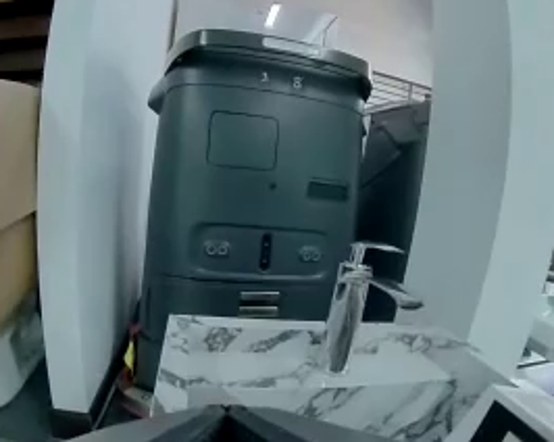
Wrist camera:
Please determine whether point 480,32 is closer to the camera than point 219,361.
No.
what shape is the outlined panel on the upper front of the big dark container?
it's a square-ish panel with rounded corners.
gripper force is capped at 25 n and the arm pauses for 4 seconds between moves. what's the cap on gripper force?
the gripper force is capped at 25 n.
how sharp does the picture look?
a bit soft and low-res
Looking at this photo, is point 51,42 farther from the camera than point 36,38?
No.
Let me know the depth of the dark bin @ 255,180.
Maybe 72.7 centimeters.
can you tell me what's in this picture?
a shiny metal faucet sits on a white and grey marble-patterned counter in front of a tall dark container, with pale upright panels on either side.
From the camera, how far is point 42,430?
I'd estimate 60.2 centimeters.
